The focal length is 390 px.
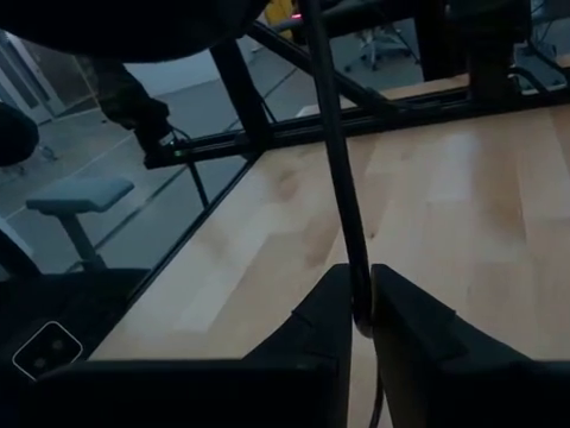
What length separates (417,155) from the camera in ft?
1.518

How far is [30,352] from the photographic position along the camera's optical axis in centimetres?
33.7

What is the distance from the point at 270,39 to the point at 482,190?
365mm

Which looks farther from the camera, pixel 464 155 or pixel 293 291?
pixel 464 155

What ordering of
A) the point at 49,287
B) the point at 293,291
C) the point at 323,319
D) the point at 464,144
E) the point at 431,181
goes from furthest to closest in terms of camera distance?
the point at 49,287
the point at 464,144
the point at 431,181
the point at 293,291
the point at 323,319

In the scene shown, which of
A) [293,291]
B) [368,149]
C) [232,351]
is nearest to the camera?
[232,351]

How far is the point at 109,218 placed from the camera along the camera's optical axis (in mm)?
2769

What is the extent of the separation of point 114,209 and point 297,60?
262.2cm

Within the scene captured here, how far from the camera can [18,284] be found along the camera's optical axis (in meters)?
0.851

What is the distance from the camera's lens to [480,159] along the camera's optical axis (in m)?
0.406

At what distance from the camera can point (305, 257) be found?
0.379 m

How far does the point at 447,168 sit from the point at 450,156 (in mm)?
28

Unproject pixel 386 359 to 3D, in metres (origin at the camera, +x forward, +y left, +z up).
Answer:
(0.086, -0.023, -0.033)

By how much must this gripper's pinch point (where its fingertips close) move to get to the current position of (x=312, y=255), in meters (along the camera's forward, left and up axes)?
(0.269, -0.006, -0.021)

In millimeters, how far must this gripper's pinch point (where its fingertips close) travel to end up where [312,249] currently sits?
279

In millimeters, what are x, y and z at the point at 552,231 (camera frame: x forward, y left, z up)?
(288, -215, -14)

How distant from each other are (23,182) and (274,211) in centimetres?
415.2

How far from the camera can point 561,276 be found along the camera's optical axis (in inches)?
9.91

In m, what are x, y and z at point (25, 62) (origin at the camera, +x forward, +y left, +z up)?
(4.666, 2.918, 1.714)

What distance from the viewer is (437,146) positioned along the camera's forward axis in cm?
46.1

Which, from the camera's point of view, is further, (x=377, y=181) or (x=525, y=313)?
(x=377, y=181)

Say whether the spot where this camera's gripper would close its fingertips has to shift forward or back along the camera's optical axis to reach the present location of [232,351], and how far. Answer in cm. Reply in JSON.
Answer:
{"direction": "forward", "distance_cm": 20.6}

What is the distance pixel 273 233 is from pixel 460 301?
8.70 inches

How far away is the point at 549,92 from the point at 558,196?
192 mm

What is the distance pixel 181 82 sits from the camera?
4.740 metres

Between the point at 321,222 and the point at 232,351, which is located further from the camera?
the point at 321,222

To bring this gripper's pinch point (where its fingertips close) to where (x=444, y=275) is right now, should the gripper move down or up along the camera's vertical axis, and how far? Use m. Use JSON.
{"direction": "down", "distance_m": 0.029}
